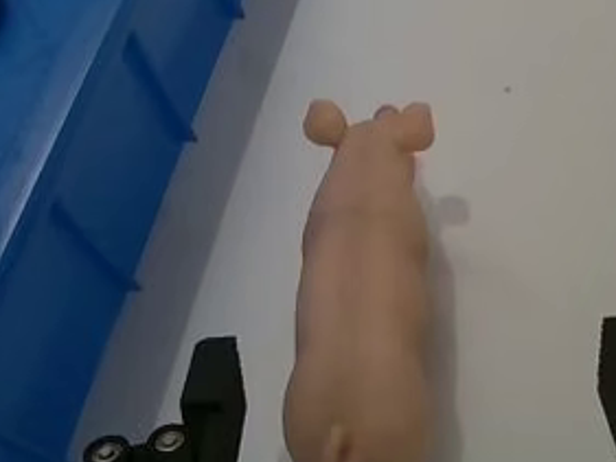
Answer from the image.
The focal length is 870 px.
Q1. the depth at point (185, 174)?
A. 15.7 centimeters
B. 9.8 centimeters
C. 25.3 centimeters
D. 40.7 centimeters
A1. C

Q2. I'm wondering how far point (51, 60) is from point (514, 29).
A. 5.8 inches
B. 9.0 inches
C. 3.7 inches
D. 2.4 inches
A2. A

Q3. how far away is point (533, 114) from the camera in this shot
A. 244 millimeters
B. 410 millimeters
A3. A

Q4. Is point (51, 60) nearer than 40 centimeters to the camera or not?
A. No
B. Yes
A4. B

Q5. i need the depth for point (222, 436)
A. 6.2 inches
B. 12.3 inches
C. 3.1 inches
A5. A

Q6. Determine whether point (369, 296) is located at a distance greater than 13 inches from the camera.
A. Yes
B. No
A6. B

